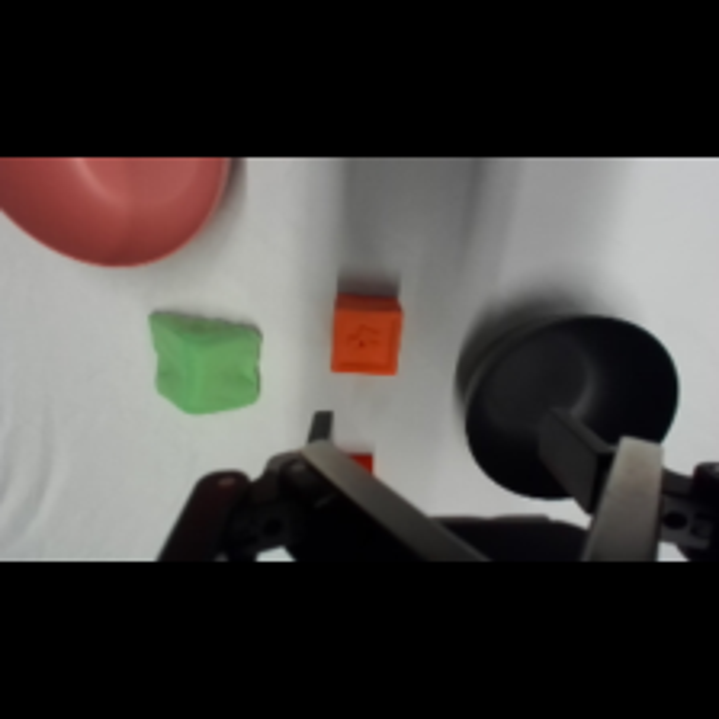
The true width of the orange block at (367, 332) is 0.05 meters.
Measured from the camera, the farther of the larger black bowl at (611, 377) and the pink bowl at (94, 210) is the larger black bowl.
